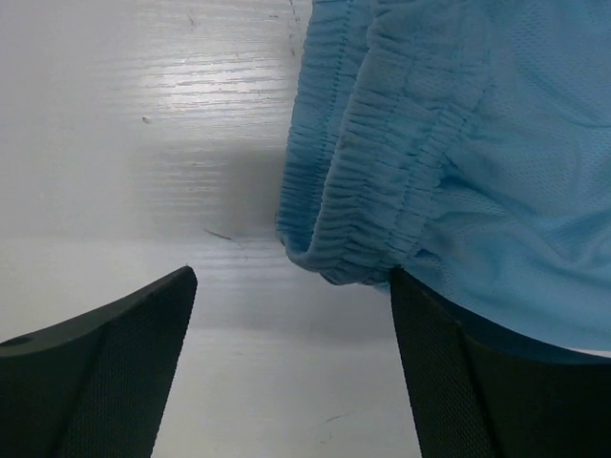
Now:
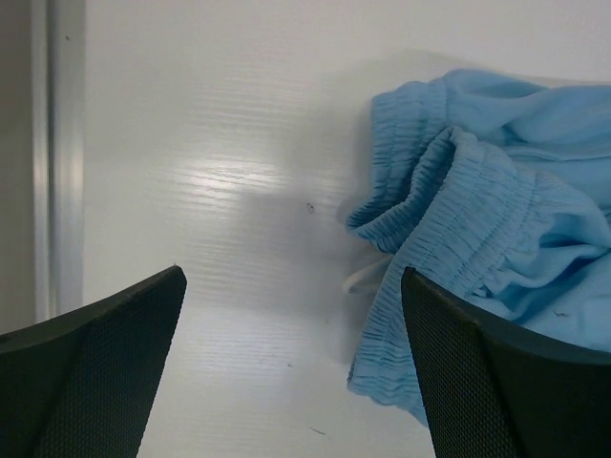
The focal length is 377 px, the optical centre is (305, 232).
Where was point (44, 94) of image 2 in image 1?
out of view
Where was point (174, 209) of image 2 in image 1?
out of view
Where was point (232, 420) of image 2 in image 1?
[82, 223]
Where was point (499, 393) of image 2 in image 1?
on the gripper
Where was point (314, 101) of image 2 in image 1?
out of view
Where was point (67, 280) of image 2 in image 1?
out of view
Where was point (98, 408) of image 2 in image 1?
on the gripper
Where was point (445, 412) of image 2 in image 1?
on the gripper
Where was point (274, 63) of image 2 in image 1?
out of view
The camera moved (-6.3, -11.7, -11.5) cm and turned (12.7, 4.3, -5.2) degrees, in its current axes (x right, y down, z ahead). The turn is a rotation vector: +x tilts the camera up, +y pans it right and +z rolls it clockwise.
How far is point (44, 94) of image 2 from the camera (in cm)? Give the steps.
Match in image 1: out of view, so can't triangulate
Estimated depth: about 24.1 cm
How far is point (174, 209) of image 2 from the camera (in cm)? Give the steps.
Match in image 1: out of view, so can't triangulate
Estimated depth: about 25.2 cm
